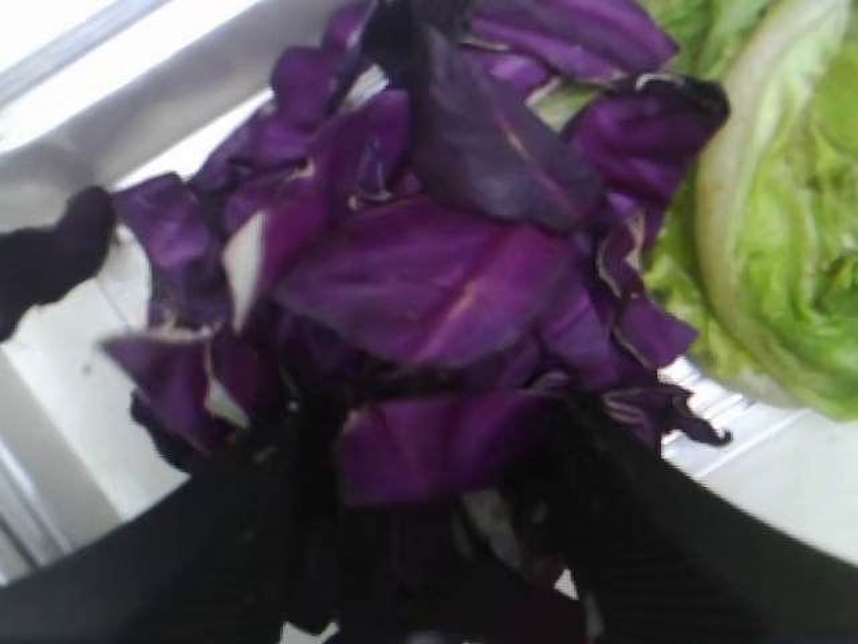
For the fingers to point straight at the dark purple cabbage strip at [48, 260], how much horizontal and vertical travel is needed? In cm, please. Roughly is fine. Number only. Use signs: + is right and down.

(-7, -3)

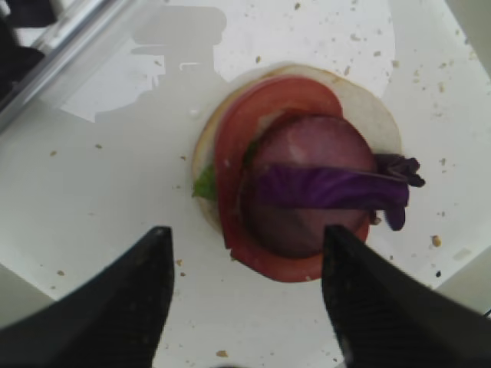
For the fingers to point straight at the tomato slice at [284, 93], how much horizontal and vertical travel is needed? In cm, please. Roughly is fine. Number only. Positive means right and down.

(+1, -4)

